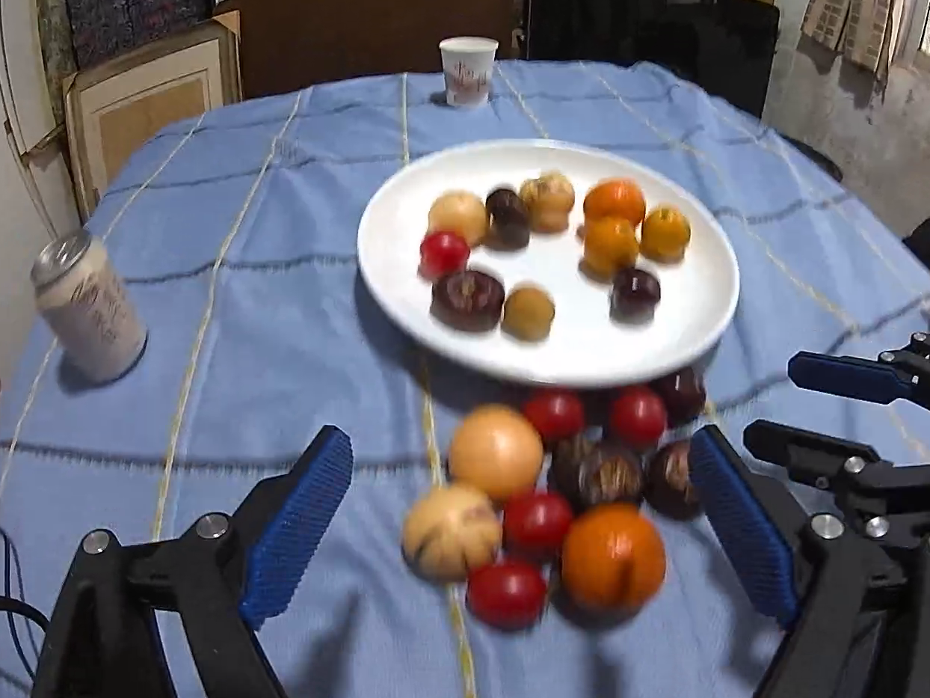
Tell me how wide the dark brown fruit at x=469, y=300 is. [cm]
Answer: 4.1 centimeters, roughly.
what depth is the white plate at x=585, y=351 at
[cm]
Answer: I'd say 26.4 centimeters.
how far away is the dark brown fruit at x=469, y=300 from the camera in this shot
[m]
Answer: The camera is 0.256 meters from the dark brown fruit at x=469, y=300.
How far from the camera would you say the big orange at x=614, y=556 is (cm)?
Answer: That's 14.9 centimeters.
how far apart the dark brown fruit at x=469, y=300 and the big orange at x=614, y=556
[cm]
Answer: Roughly 15.7 centimeters in a straight line.
